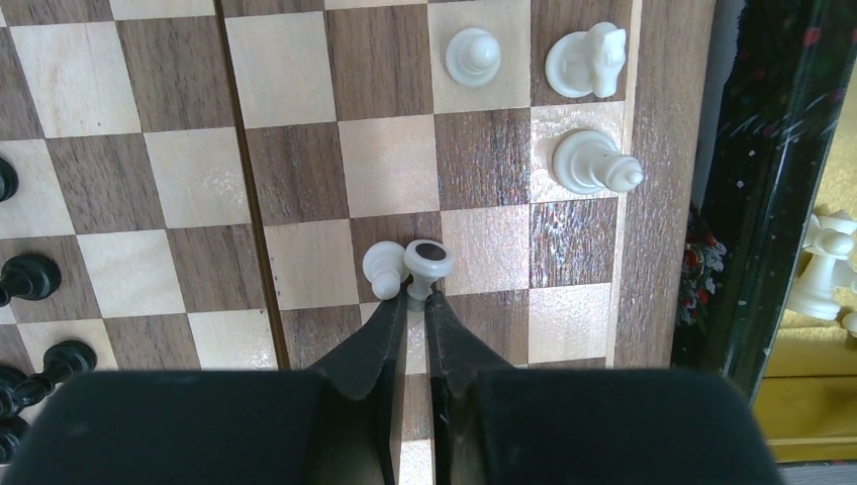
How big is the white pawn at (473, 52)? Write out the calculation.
Actual span ≈ 1.7 cm
Edges: (473, 27), (473, 86)
Span in pixels = 86 − 27 = 59 px
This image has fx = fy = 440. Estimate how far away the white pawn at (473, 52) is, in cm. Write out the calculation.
Depth = focal length × actual span / span in pixels = 440 × 1.7 / 59 = 12.7 cm
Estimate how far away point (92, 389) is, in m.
0.033
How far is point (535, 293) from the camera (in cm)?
15.4
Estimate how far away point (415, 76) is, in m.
0.130
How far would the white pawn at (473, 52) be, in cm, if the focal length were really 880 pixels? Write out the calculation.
Depth = focal length × actual span / span in pixels = 880 × 1.7 / 59 = 25.4 cm
